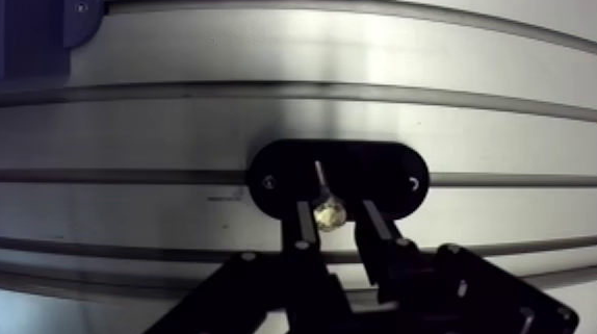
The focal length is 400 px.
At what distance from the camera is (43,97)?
0.206m

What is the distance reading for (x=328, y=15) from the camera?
0.208 m

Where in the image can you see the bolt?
[326,212]

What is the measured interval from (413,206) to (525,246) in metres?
0.115

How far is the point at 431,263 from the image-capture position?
0.409 ft

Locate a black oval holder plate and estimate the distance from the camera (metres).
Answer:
(399,178), 0.220 metres

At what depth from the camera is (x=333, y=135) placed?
22.4 cm

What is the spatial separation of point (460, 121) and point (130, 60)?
7.71 inches

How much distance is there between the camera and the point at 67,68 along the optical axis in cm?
19.6

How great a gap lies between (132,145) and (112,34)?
65mm

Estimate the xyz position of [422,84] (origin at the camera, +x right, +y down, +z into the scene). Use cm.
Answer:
(7.2, -4.8, 22.1)

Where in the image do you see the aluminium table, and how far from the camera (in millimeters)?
(513,74), 224 millimeters

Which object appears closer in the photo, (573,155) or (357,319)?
(357,319)

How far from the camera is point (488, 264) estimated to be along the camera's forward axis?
0.407 feet

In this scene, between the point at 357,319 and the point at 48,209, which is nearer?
the point at 357,319

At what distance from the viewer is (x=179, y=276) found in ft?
0.779

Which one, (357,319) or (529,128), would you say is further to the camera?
(529,128)

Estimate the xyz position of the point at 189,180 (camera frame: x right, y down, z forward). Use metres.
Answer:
(-0.063, 0.008, 0.227)

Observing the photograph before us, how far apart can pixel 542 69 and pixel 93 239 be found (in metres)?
0.313

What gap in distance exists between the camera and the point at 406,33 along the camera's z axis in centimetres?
21.3
